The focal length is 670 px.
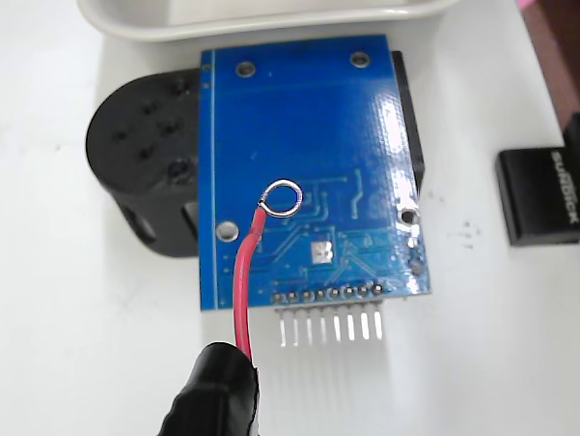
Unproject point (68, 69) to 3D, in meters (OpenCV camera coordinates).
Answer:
(-0.146, -0.098, 0.404)

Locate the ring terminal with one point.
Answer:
(285, 197)

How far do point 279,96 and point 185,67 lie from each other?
0.216 feet

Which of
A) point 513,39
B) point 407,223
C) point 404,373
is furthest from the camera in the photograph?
point 513,39

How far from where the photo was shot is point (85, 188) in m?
0.364

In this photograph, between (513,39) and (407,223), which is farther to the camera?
(513,39)

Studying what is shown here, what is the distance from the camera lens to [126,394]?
312 mm

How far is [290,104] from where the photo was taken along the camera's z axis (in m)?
0.279

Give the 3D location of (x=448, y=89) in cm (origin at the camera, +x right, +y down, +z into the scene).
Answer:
(9.1, -7.4, 37.0)

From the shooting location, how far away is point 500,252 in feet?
1.067

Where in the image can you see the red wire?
(241, 280)

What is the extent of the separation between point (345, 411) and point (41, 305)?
171mm

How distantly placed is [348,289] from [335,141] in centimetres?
6.4

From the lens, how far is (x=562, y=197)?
316mm

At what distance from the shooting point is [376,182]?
0.853 ft

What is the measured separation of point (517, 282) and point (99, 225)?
22.4cm

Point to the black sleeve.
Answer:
(216,396)

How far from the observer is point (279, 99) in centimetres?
28.1

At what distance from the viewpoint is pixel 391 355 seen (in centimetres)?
30.9

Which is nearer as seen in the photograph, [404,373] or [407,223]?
[407,223]

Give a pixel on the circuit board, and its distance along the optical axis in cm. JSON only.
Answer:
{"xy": [294, 110], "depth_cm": 27.8}
